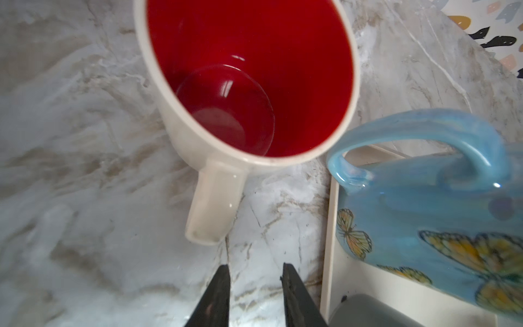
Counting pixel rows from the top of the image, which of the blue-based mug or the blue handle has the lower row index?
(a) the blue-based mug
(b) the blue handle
(b)
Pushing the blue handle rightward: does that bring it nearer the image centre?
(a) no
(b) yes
(a)
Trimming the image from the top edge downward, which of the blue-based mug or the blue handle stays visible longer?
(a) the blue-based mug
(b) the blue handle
(a)
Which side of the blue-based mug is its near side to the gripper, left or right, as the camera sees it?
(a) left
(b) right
(a)
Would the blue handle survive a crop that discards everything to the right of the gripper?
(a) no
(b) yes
(a)
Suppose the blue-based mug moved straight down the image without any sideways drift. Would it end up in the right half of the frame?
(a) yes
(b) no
(a)
